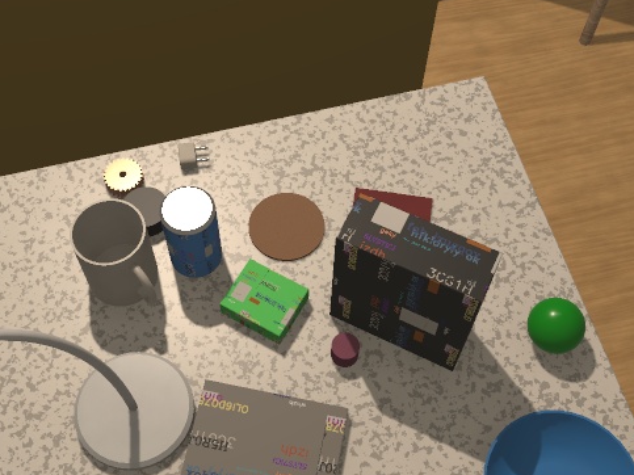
Which is the far one, the plug @ (189, 155) or the box @ (410, 280)?
the plug

Can you measure the box @ (410, 280) to the ball @ (555, 326)?
0.216 meters

depth of the cylinder @ (344, 349)
1.124 meters

